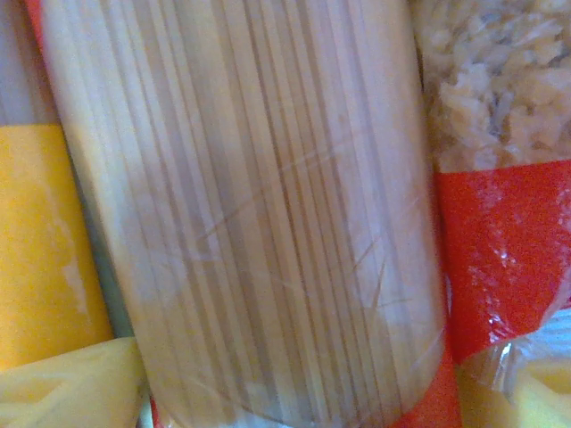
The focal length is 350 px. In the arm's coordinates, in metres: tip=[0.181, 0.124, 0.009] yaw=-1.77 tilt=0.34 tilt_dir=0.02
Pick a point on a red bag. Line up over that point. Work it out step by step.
Red bag: at (499, 178)
Where the gripper would land: (294, 350)
Offset right in the image ~ 0.042 m
Offset up in the image ~ 0.044 m
Image right, in the arm's axes = (cos(yaw), sin(yaw)) = (cos(-1.77), sin(-1.77)) = (-0.198, -0.980)
Image up, in the arm's axes = (-sin(yaw), cos(yaw)) = (0.980, -0.198)
Move = offset right * image right + offset up * image up = 0.042 * (-0.198, -0.980) + 0.044 * (0.980, -0.198) = (0.035, -0.050) m
Goal = tip + move = (0.181, 0.124) + (0.035, -0.050) = (0.216, 0.074) m
Distance to move = sqrt(0.035**2 + (-0.050)**2) = 0.061 m
Lined up to begin with (within 0.02 m)? 0.061 >= 0.02, so no
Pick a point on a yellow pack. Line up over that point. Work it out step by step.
Yellow pack: at (45, 241)
Where the gripper would land: (294, 350)
Offset right in the image ~ -0.055 m
Offset up in the image ~ 0.033 m
Image right, in the arm's axes = (cos(yaw), sin(yaw)) = (cos(-1.77), sin(-1.77)) = (-0.198, -0.980)
Image up, in the arm's axes = (-sin(yaw), cos(yaw)) = (0.980, -0.198)
Move = offset right * image right + offset up * image up = -0.055 * (-0.198, -0.980) + 0.033 * (0.980, -0.198) = (0.043, 0.047) m
Goal = tip + move = (0.181, 0.124) + (0.043, 0.047) = (0.224, 0.171) m
Distance to move = sqrt(0.043**2 + 0.047**2) = 0.064 m
Lined up to begin with (within 0.02 m)? 0.064 >= 0.02, so no
